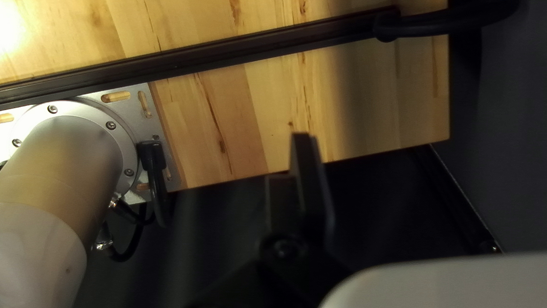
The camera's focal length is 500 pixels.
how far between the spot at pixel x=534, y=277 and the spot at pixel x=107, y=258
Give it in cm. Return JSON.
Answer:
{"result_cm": 62.5}
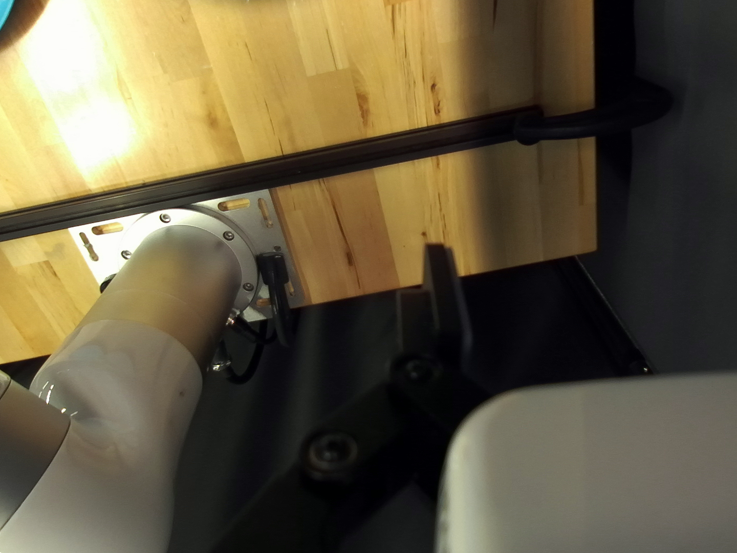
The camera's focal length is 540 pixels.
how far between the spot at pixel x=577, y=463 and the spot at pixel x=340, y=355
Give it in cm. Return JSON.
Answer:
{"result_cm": 56.4}
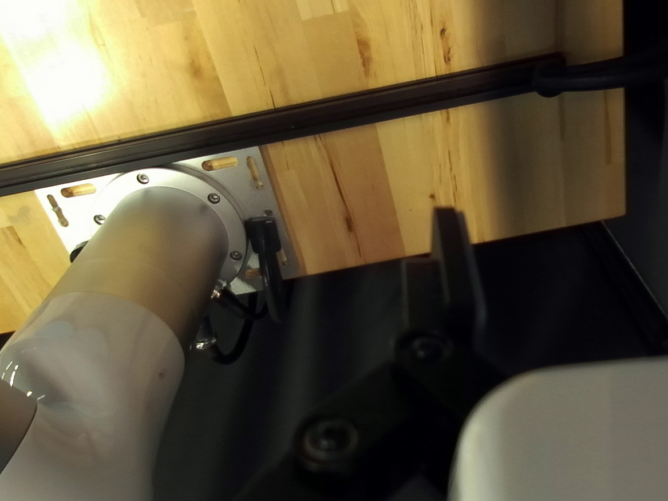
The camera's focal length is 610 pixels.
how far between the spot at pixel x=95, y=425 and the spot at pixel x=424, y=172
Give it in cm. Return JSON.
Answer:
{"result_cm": 30.0}
